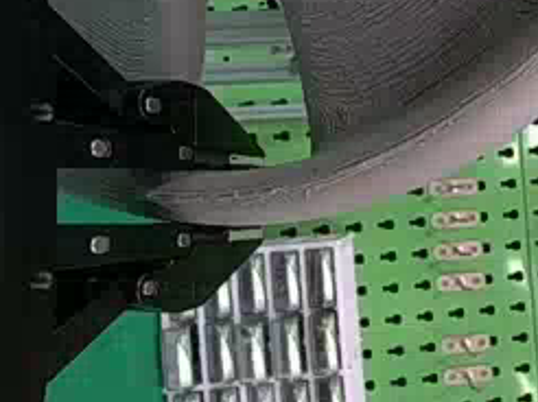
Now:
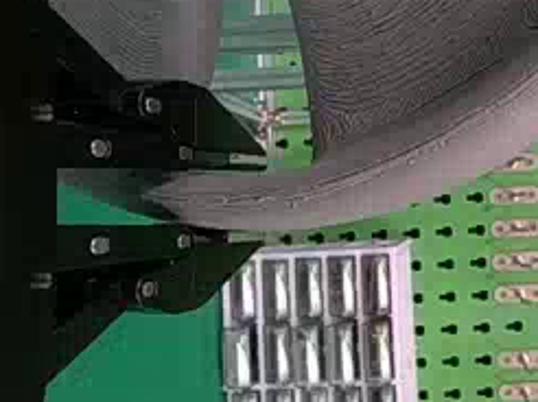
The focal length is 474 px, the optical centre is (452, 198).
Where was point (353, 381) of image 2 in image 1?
[300, 374]
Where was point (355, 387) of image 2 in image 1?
[302, 380]
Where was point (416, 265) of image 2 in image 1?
[359, 258]
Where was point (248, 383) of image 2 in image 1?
[190, 384]
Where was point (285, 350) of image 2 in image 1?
[229, 348]
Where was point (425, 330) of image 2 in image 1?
[370, 322]
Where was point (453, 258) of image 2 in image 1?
[396, 250]
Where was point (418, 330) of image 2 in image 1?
[363, 322]
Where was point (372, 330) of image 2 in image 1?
[319, 323]
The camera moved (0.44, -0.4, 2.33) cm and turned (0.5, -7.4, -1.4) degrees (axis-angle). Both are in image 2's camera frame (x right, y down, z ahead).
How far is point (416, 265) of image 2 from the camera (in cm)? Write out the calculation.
In image 1: (359, 258)
Lens distortion: small
Corrected for the turn = (359, 258) rotated by (-0.5, 7.4, 1.4) degrees = (420, 260)
Shift in y = 260 - 265 = -5 px, too small to triangulate
Depth ≈ 72.5 cm
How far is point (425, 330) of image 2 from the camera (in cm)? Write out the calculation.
In image 1: (370, 322)
Lens distortion: small
Corrected for the turn = (370, 322) rotated by (-0.5, 7.4, 1.4) degrees = (429, 323)
Shift in y = 323 - 330 = -7 px, too small to triangulate
Depth ≈ 72.0 cm
